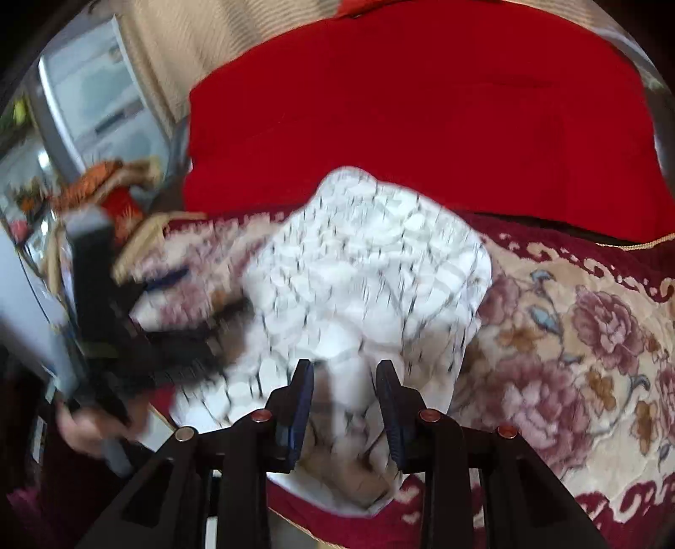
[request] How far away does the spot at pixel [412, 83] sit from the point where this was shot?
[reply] 37.0 cm
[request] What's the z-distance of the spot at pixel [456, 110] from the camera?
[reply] 35.0 cm
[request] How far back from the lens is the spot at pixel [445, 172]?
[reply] 39.8 cm
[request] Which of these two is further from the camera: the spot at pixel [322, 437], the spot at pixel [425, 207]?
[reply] the spot at pixel [425, 207]
